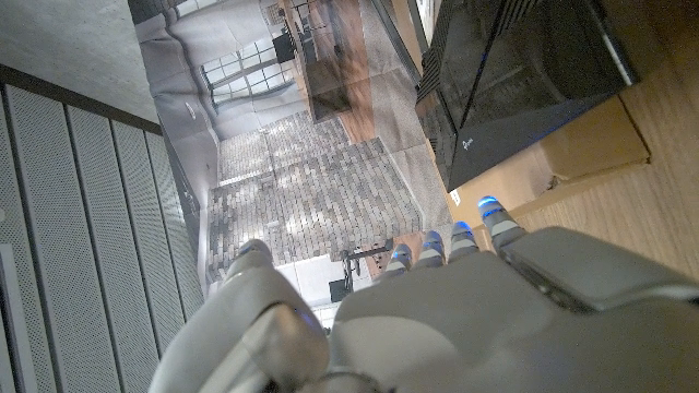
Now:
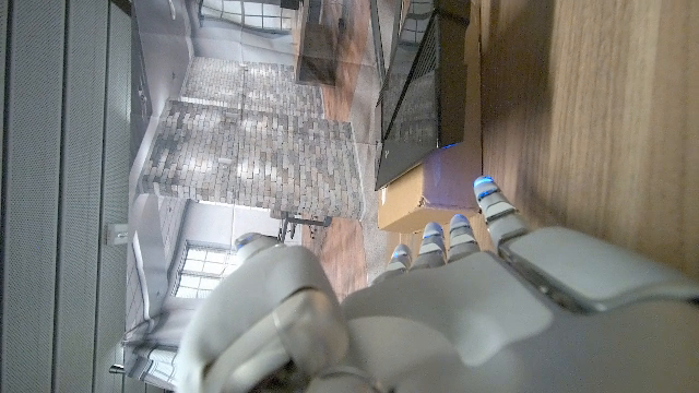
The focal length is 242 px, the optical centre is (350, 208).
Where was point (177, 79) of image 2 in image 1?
[211, 168]
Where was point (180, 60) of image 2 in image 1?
[209, 151]
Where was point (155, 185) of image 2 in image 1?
[221, 271]
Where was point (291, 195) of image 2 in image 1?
[344, 232]
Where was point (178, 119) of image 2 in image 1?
[223, 203]
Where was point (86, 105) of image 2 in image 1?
[149, 222]
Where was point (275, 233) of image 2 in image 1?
[341, 275]
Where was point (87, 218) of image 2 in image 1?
[174, 320]
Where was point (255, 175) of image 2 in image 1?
[304, 226]
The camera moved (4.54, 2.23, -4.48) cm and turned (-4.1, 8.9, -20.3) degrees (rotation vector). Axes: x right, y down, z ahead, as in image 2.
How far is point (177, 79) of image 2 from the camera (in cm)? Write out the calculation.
Match in image 1: (211, 168)
Lens distortion: small, but non-square pixels can throw off triangulation
Estimated depth ~ 75.4 cm
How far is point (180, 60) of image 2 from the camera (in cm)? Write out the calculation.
Match in image 1: (209, 151)
Lens distortion: small, but non-square pixels can throw off triangulation
Estimated depth ~ 75.1 cm
